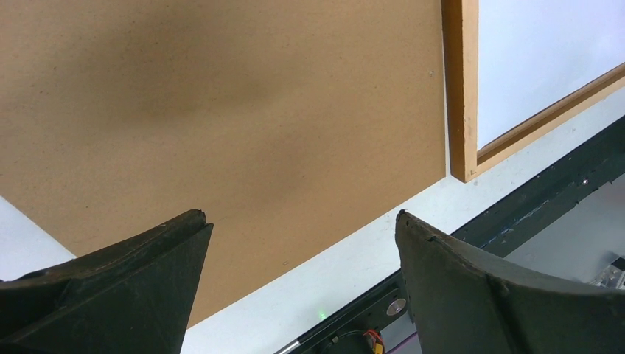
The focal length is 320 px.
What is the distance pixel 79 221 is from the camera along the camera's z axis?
7.93 inches

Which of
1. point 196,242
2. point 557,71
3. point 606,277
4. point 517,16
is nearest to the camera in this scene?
point 196,242

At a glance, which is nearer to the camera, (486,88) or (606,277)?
(486,88)

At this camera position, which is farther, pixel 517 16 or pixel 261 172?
pixel 517 16

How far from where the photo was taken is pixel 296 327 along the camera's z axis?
36.4 centimetres

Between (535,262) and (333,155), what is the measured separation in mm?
511

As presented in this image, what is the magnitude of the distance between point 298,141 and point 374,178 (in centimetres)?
8.9

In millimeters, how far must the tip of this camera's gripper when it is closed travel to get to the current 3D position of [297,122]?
100

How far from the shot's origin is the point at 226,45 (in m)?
0.186

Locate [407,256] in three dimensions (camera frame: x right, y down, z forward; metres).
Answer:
(0.040, 0.031, 0.130)

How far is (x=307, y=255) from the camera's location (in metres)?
0.306

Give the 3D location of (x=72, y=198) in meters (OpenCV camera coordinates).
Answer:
(-0.146, 0.010, 0.193)

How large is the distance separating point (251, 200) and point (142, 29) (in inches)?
5.18

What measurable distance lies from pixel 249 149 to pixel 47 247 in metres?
0.144

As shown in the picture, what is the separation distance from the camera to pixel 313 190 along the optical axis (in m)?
0.268

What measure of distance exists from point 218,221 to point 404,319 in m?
0.338

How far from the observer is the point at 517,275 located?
74 mm

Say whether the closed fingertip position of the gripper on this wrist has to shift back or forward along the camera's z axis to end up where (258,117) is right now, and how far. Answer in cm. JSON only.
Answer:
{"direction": "forward", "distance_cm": 6.7}

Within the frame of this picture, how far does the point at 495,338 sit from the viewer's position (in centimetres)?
6.8

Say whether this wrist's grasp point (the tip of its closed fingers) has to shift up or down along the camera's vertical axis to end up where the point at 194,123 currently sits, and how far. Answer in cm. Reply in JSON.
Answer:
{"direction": "up", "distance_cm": 5.3}

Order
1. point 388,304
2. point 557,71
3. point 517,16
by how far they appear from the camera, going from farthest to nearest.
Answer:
point 388,304
point 557,71
point 517,16

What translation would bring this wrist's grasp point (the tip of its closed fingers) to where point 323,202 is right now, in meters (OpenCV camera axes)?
(0.017, 0.002, 0.130)

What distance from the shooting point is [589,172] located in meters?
0.469

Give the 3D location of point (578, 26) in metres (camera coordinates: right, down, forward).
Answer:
(0.253, -0.146, 0.298)

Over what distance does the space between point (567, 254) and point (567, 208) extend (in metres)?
0.173

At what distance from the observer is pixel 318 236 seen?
0.981ft

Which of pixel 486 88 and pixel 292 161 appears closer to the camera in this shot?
pixel 292 161
